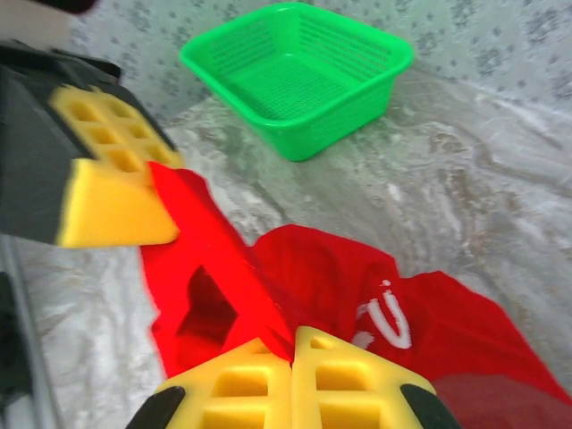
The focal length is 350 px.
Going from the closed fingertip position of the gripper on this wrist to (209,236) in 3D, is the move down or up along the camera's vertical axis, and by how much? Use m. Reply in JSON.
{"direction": "up", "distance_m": 0.029}

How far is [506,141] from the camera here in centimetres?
47.8

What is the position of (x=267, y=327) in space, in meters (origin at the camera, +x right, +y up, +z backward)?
(-0.004, -0.025, -0.078)

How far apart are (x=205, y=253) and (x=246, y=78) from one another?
679 mm

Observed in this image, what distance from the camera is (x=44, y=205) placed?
0.118m

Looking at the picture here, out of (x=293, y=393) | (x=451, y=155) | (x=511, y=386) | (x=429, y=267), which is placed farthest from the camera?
(x=451, y=155)

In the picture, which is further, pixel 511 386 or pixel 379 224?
pixel 379 224

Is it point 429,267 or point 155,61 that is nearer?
point 429,267

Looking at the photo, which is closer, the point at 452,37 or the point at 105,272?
the point at 105,272

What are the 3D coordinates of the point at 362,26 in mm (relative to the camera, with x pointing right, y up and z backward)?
(120, 302, -555)

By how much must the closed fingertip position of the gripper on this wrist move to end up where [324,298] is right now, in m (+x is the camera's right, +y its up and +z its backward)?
(0.034, -0.043, -0.232)

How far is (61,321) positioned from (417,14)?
0.713m

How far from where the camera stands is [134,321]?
15.85 inches

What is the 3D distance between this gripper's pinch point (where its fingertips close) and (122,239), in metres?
0.073

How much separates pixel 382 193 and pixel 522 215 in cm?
16.1

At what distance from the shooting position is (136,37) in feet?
2.040

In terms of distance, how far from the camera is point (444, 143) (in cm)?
49.7

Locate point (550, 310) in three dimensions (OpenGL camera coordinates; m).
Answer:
(0.250, -0.091, -0.329)

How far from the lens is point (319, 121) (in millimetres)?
459

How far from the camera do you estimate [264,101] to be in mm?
643

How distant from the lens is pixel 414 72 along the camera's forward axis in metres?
0.630

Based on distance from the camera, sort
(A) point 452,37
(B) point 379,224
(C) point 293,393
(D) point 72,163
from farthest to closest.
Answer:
(A) point 452,37, (B) point 379,224, (D) point 72,163, (C) point 293,393

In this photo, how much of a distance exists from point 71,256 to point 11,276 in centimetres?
8.6

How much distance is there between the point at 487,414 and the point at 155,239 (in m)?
0.284

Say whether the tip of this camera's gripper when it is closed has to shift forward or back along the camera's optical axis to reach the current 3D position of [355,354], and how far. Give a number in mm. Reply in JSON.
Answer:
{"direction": "back", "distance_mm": 18}

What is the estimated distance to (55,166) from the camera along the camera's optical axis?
0.112 m

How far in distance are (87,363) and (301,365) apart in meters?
0.403
